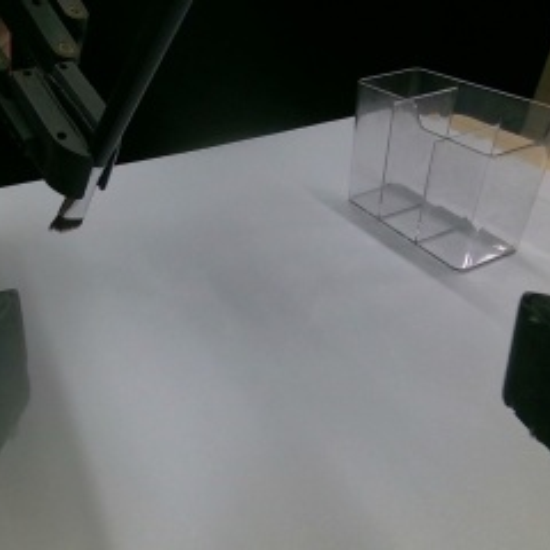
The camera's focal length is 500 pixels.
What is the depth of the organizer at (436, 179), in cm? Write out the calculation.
True span ~ 13.1 cm
Edges: (353, 143), (535, 196)
Span in the image = sqrt((535 - 353)**2 + (196 - 143)**2) = 190 px
Depth = focal length * true span / span in the image = 500 * 13.1 / 190 = 34.5 cm
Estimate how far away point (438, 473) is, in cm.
22.2
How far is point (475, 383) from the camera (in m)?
0.26
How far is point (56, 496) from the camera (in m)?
0.23
